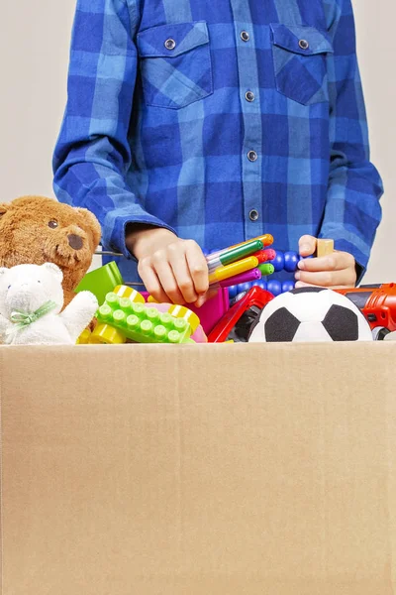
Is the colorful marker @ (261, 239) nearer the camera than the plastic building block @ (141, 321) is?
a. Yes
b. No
b
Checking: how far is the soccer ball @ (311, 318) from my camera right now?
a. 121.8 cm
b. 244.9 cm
a
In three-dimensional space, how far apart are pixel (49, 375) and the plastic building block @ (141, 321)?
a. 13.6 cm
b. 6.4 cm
a
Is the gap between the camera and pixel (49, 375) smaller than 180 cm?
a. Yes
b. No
a
